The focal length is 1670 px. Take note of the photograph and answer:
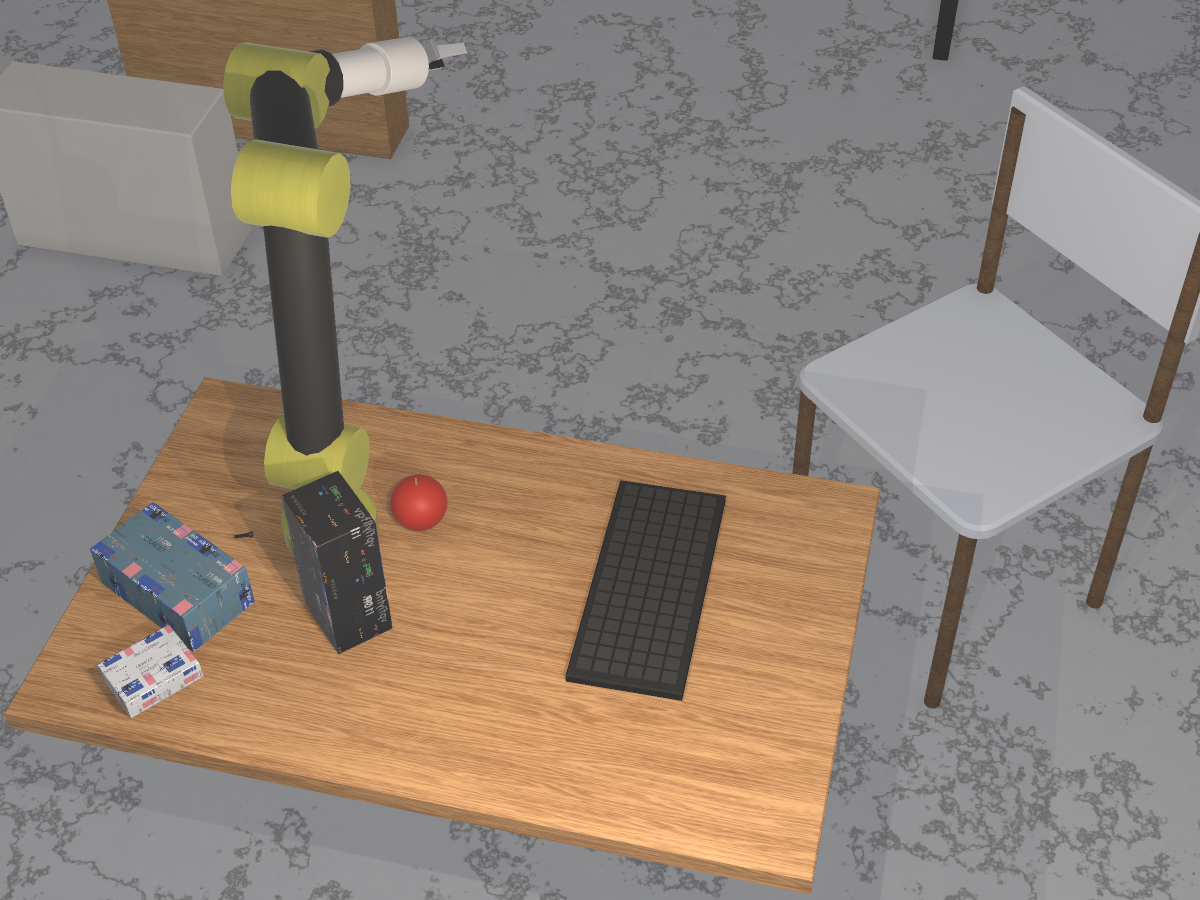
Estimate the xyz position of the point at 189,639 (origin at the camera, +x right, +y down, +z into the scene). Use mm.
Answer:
(-456, 211, 1857)

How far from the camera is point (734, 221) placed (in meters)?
3.730

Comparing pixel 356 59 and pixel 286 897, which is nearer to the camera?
pixel 356 59

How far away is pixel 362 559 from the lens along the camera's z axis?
1.790m

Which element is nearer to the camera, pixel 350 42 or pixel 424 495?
pixel 424 495

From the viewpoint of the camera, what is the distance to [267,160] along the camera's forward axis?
5.439 ft

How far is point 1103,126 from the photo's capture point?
13.016 ft

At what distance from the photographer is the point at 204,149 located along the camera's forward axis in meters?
3.423

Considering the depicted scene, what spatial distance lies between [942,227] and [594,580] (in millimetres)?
2046

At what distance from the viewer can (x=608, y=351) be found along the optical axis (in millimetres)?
3434

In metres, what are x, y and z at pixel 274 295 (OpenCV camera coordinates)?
(-0.340, -0.162, 1.746)

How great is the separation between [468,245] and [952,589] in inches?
60.33

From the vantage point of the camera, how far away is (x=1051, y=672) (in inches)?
112.22

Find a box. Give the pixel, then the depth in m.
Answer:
(150, 671), 1.823 m

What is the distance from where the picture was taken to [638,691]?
1.821 m

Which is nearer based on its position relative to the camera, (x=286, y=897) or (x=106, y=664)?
(x=106, y=664)

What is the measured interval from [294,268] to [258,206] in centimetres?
7.9

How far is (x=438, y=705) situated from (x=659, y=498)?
38.0cm
